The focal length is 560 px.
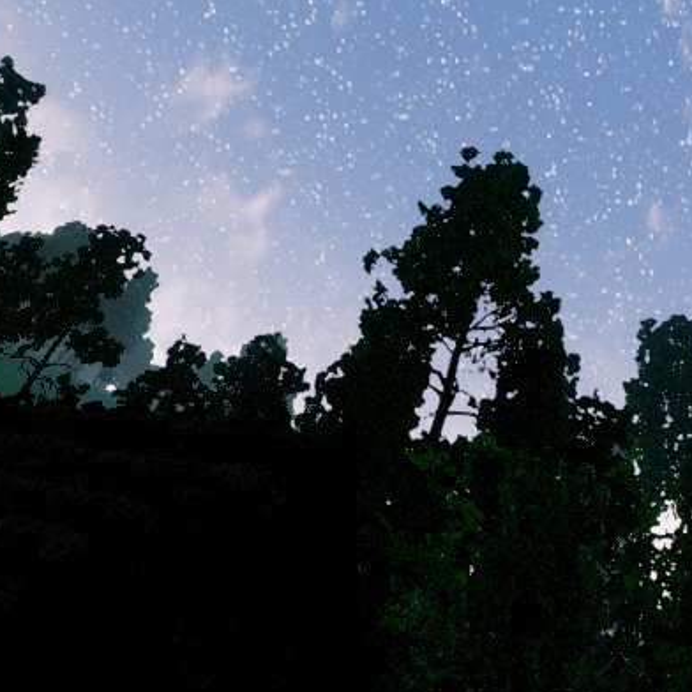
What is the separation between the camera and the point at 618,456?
43332 millimetres

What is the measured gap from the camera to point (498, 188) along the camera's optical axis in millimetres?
55238

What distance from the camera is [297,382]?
56.3m

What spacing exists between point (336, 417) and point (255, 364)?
14.5 metres

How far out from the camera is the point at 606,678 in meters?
55.2

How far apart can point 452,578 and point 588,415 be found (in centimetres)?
4219

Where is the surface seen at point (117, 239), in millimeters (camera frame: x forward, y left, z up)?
(61890, 23354, 11443)

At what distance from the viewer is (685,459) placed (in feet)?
222

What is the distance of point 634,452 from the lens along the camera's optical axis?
9746 millimetres

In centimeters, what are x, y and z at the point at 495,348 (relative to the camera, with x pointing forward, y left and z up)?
(5301, -1439, -19)

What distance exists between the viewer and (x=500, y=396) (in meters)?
43.3

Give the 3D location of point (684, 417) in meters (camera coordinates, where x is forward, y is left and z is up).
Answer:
(70.42, -44.53, -9.49)

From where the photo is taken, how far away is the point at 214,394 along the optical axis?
6425 cm

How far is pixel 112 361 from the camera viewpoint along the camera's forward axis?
62.0 m
